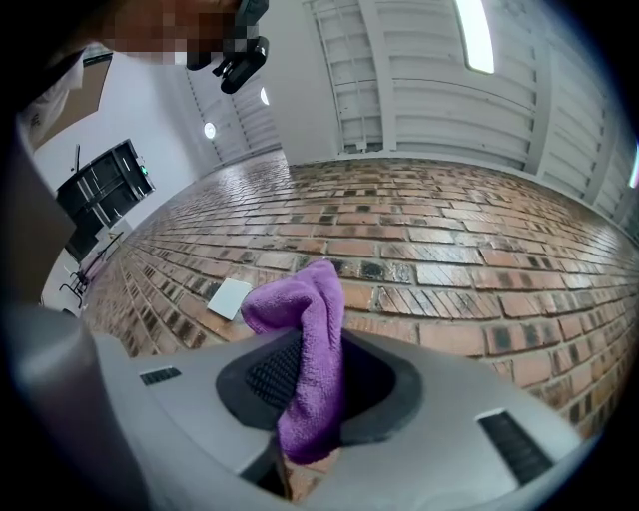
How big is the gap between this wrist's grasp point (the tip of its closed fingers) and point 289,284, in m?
0.04

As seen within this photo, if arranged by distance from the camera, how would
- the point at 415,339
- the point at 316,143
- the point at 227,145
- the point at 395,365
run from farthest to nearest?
the point at 227,145
the point at 316,143
the point at 415,339
the point at 395,365

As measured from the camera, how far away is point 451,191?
430mm

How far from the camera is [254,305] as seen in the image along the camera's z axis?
117mm

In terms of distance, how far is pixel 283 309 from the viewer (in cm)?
11.0

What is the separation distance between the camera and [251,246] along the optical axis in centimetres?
43.2

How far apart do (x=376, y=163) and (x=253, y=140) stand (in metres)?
4.47

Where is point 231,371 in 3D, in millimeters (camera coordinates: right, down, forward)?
(-38, 50, 48)

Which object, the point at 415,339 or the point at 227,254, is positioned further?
the point at 227,254

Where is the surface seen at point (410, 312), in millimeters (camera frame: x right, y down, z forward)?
(144, 96, 211)

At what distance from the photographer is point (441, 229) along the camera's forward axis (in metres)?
0.32

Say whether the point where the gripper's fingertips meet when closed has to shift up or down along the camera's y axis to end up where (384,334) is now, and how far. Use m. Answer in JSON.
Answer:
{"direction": "down", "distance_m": 0.069}

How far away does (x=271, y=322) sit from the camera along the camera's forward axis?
0.374ft

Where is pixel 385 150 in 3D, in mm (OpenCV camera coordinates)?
(491, -779, 958)

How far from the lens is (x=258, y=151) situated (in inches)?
138.98

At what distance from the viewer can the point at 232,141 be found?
356.2 cm

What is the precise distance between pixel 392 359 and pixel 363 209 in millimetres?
437

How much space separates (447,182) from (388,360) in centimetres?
73.7

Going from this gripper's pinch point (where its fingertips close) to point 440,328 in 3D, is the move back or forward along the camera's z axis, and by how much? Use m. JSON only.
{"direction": "forward", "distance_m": 0.073}

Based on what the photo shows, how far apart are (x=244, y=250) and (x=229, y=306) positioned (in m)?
0.19

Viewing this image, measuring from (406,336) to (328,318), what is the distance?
0.547 ft

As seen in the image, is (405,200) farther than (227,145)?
No

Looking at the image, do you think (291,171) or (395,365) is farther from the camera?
(291,171)

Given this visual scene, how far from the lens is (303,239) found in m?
0.40

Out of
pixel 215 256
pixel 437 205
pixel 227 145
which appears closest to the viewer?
pixel 437 205

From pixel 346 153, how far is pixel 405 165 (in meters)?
0.54

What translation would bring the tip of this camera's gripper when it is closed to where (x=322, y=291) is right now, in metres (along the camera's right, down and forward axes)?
(0.008, -0.024, 0.003)
